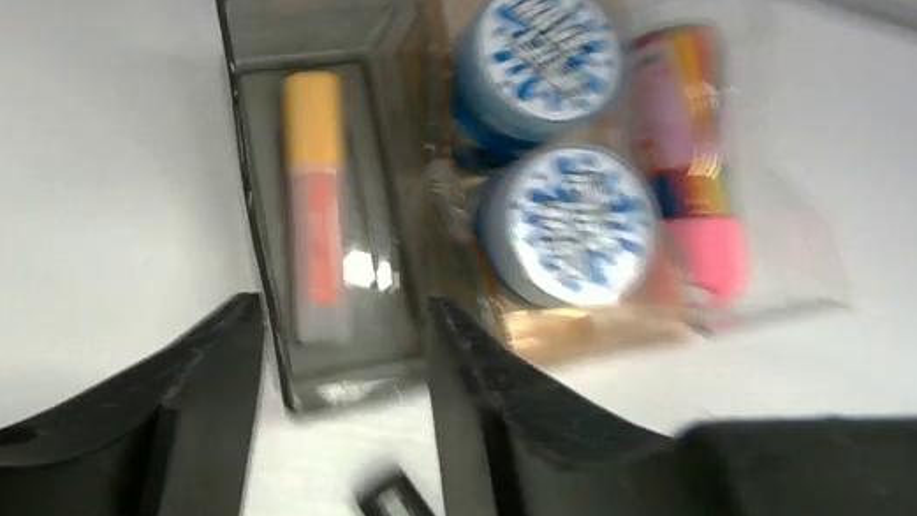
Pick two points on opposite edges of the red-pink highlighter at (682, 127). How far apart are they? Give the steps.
Actual size ≈ 12.7 cm
Edges: (669, 29), (705, 292)
Size in pixels = √((705 - 669)² + (292 - 29)²) = 265 px
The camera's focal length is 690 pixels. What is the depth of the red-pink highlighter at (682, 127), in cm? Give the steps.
Distance from the camera = focal length × actual size / size in pixels = 690 × 12.7 / 265 = 33.1 cm
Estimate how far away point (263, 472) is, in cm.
29.4
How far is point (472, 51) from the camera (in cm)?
27.5
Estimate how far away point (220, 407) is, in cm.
10.0
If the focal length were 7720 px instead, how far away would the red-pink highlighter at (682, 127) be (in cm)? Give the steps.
Distance from the camera = focal length × actual size / size in pixels = 7720 × 12.7 / 265 = 370.0 cm
